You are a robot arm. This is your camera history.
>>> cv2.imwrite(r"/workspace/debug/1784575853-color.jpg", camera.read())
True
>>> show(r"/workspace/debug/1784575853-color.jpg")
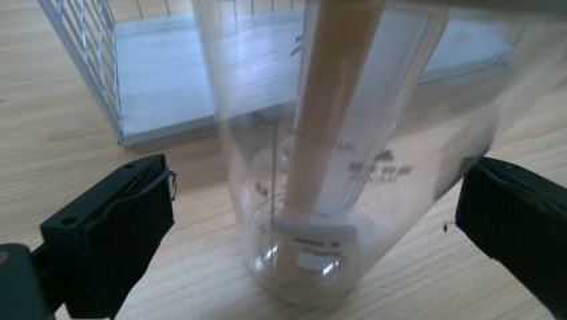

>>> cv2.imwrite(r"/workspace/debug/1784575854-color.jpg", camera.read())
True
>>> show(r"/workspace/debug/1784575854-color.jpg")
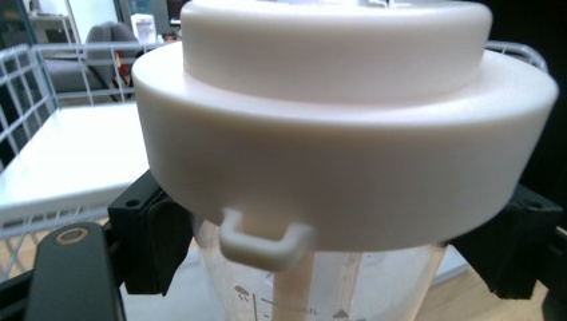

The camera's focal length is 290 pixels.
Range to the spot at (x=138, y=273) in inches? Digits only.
3.0
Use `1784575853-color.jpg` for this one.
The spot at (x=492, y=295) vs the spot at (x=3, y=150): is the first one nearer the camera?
Yes.
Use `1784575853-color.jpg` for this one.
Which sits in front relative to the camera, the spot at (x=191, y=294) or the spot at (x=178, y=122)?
spot at (x=191, y=294)
